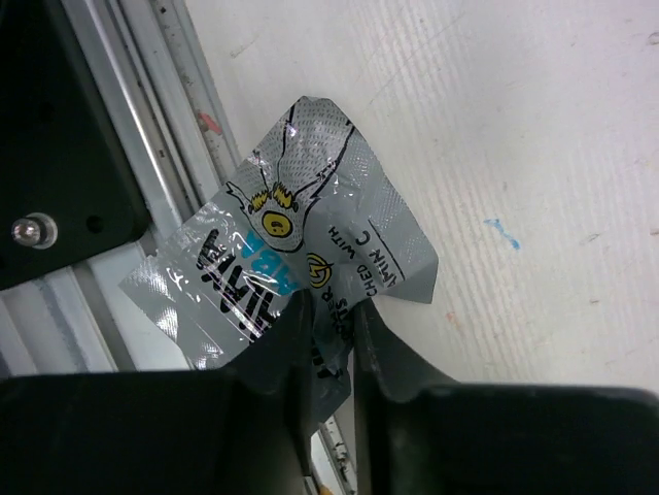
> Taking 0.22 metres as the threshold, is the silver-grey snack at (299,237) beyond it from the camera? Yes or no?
No
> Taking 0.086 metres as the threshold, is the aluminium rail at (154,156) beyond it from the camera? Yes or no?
Yes
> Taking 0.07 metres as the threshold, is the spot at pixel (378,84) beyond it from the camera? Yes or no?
Yes
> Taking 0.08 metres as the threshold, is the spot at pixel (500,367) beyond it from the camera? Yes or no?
Yes
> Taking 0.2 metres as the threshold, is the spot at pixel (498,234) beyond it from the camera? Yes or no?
No
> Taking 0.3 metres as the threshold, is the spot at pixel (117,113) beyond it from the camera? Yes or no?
No
